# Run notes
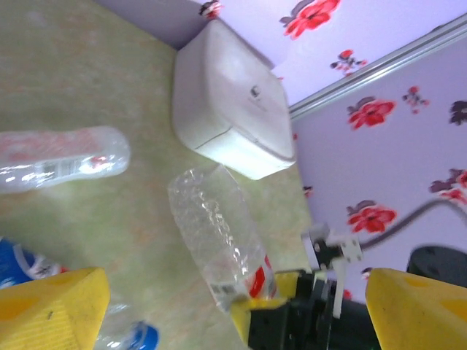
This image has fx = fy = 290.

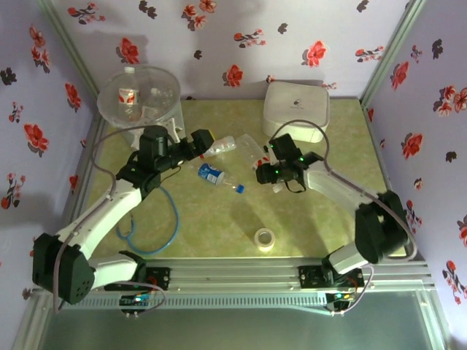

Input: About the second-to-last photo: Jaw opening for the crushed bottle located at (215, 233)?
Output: 7.1 centimeters.
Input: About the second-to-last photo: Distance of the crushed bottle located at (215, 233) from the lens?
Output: 26.9 centimeters.
